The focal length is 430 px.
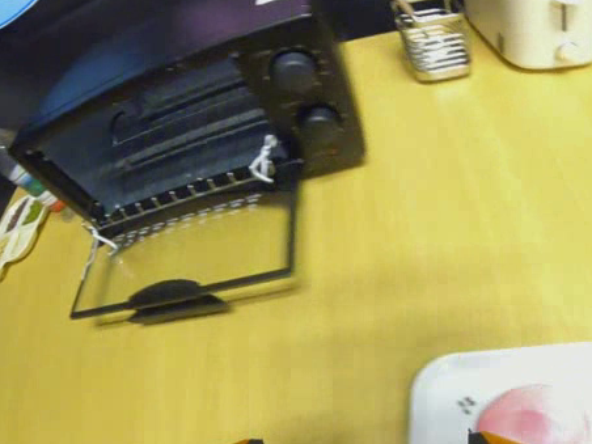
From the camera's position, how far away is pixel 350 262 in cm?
37.4

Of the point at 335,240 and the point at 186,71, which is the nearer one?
the point at 186,71

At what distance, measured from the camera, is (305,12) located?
12.02 inches

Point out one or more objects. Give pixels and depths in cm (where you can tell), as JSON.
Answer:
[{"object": "black toaster oven", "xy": [203, 102], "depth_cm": 53.1}, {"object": "wire holder", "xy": [431, 38]}, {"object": "yellow table", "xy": [511, 215], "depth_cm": 34.3}, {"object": "cream pop-up toaster", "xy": [531, 3], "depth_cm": 36.3}]

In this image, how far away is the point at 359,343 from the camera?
321mm

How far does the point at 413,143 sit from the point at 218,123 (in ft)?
0.769

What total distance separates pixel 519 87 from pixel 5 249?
2.819 ft

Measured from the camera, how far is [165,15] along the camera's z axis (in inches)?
18.06

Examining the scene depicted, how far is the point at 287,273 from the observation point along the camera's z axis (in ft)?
1.228

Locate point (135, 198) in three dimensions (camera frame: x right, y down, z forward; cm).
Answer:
(-20.1, -3.8, 51.2)

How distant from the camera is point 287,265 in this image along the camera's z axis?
0.382 meters

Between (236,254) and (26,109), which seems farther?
(26,109)

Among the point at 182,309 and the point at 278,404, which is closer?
the point at 278,404

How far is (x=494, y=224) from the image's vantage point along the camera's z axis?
0.343 m

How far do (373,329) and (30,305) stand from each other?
0.505m

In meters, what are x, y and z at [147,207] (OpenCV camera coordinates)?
(-0.173, -0.022, 0.478)

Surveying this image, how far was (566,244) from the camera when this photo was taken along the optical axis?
0.999 ft

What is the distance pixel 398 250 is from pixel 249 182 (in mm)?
179
